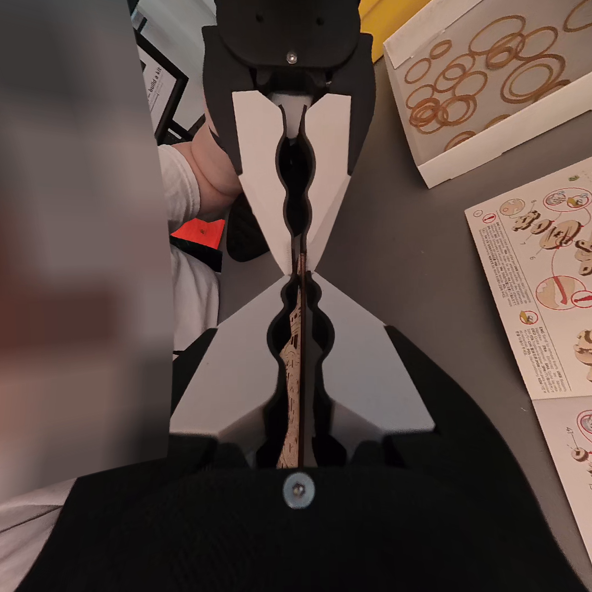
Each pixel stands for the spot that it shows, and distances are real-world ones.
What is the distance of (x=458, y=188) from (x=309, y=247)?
0.170m

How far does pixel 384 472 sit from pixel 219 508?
3.1 centimetres

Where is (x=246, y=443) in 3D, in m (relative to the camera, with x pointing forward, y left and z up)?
(0.069, 0.012, -0.037)

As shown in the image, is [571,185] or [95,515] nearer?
[95,515]

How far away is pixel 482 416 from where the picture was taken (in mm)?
65

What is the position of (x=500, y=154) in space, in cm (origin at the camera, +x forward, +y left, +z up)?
(22.1, -16.8, 11.5)

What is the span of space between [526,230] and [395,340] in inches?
6.85

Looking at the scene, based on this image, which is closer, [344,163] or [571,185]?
[344,163]

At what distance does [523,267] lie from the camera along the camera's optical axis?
0.592ft

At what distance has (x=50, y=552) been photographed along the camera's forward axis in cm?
4.7

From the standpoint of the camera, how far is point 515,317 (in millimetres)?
173

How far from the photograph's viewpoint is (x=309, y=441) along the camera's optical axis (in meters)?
0.259

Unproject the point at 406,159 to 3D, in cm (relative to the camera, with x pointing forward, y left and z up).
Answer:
(28.1, -11.4, 14.0)

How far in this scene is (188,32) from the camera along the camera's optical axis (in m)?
2.060

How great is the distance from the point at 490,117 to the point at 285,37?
198 millimetres

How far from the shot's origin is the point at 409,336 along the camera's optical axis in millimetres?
229

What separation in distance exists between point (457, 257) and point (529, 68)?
0.167m

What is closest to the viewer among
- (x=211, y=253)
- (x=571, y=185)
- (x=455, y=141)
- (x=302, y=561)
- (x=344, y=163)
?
(x=302, y=561)

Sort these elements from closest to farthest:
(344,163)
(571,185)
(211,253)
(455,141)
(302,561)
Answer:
1. (302,561)
2. (344,163)
3. (571,185)
4. (455,141)
5. (211,253)

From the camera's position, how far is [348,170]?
154mm

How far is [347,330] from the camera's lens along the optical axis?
9.4cm

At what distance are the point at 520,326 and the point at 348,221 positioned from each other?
19.2 centimetres

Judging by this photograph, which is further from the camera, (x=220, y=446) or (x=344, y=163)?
(x=344, y=163)
